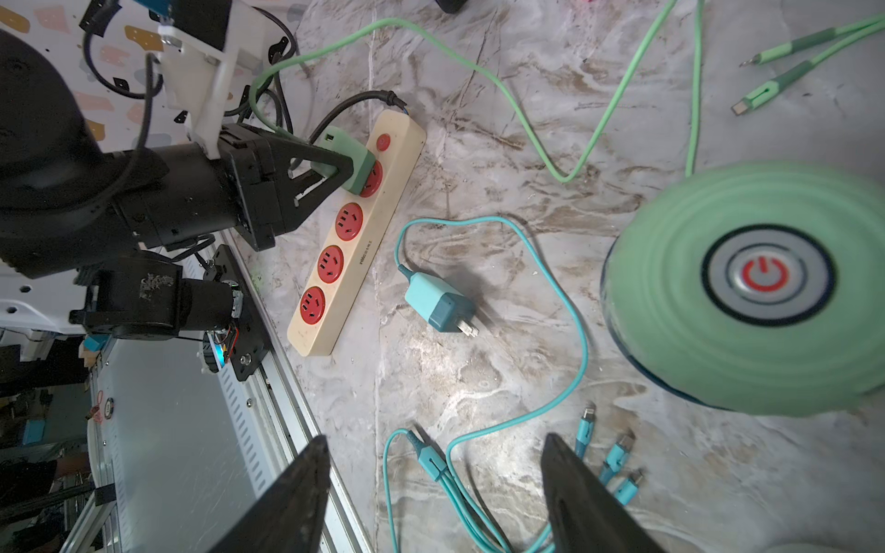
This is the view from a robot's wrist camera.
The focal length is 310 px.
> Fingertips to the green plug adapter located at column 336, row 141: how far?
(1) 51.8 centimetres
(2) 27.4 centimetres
2
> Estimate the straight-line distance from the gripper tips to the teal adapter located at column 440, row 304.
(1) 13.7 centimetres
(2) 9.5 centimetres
1
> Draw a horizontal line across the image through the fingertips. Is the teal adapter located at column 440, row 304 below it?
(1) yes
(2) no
2
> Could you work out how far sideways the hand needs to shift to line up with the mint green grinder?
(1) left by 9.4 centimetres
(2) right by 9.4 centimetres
2
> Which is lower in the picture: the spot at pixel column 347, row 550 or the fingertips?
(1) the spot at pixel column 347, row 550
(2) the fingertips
1
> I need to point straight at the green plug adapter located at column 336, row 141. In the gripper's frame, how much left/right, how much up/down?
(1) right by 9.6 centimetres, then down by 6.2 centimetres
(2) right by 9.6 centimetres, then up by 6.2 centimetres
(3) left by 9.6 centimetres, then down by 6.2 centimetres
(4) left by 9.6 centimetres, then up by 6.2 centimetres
4
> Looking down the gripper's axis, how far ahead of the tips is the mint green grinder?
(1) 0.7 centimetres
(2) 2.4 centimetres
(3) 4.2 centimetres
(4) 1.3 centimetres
2
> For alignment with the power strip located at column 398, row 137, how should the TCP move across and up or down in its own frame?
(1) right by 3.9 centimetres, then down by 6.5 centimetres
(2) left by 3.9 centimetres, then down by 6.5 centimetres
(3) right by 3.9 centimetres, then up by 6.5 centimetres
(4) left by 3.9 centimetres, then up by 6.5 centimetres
4
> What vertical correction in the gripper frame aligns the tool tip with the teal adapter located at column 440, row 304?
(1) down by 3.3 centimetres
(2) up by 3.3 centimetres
1
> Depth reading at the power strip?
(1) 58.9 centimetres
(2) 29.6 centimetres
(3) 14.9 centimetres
2
